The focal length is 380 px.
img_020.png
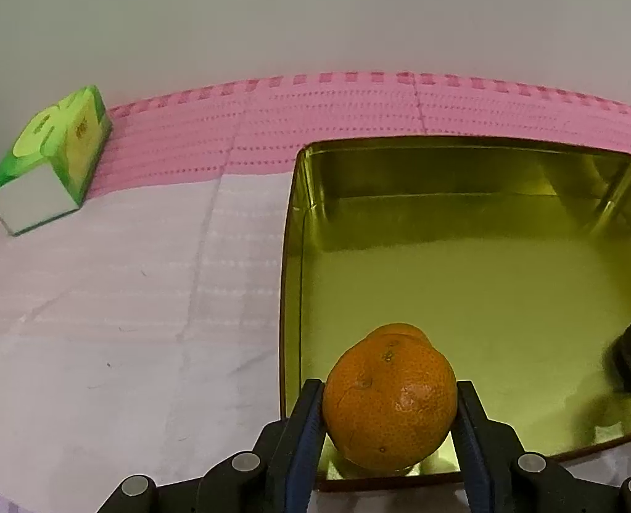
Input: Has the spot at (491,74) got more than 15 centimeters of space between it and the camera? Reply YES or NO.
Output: YES
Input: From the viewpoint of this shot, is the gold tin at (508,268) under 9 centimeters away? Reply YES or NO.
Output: NO
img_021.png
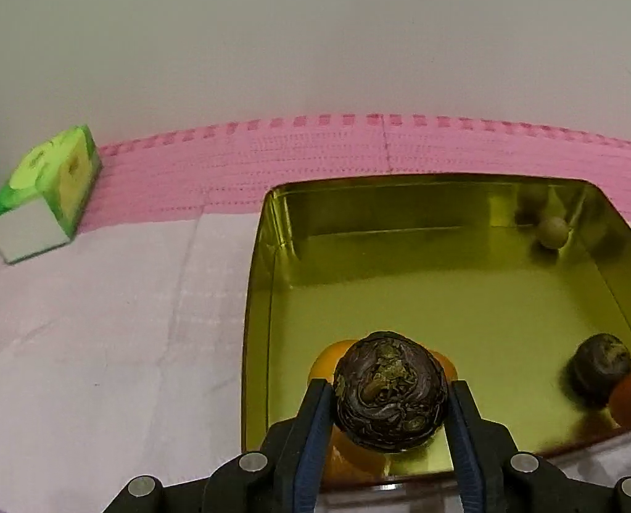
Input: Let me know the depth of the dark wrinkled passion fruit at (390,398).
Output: 10.1 centimeters
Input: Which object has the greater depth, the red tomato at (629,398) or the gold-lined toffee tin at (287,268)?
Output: the gold-lined toffee tin
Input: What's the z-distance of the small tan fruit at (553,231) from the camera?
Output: 23.0 centimeters
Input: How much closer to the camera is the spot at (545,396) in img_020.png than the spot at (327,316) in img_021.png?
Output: 7.1 centimeters
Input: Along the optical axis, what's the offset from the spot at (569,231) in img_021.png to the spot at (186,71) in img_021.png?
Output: 11.8 centimeters
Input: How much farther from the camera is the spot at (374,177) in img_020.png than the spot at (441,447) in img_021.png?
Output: 6.8 centimeters
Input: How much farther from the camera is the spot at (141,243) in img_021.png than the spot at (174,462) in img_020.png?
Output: 13.2 centimeters
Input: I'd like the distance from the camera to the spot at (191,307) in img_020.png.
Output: 21.1 centimeters
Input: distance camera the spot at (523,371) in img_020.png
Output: 16.3 centimeters
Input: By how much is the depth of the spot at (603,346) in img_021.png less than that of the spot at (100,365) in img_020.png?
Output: 3.7 centimeters
